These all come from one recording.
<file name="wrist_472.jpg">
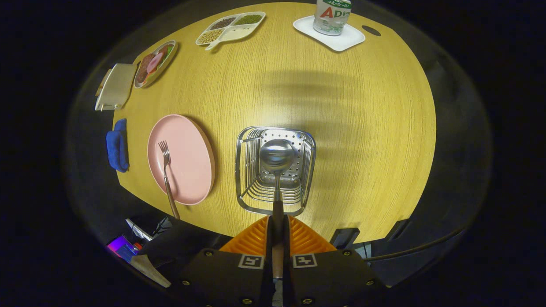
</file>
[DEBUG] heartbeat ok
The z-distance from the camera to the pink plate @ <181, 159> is 26.3 centimeters.
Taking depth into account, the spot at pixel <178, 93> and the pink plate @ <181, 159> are 17.9 centimeters apart.
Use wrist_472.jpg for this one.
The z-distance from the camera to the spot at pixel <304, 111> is 21.1 centimeters.
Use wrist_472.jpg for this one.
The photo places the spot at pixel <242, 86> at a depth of 22.2 centimeters.
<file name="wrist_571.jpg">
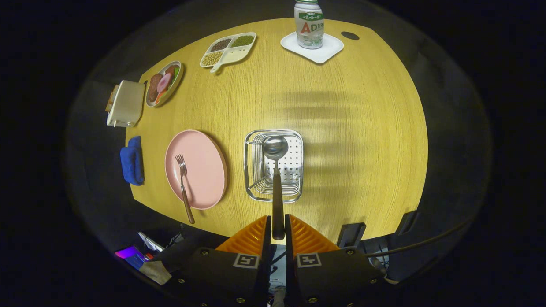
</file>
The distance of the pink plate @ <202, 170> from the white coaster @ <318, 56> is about 41.5 centimeters.
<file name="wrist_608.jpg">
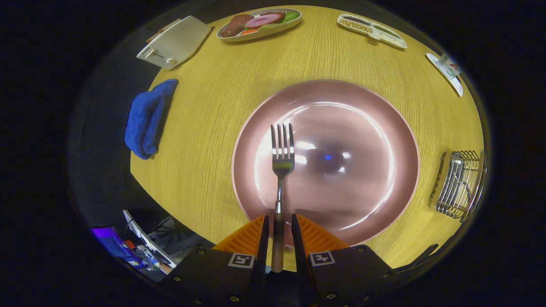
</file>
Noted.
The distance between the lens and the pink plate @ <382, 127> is 11.7 centimeters.
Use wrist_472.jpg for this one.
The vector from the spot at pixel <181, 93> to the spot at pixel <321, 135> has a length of 31.5 centimeters.
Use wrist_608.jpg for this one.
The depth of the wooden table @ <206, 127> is 19.2 centimeters.
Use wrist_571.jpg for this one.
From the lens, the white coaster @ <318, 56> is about 24.0 centimeters away.
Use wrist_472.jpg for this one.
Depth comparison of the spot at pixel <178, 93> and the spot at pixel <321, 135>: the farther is the spot at pixel <178, 93>.
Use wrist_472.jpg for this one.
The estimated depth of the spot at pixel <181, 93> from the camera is 24.4 centimeters.
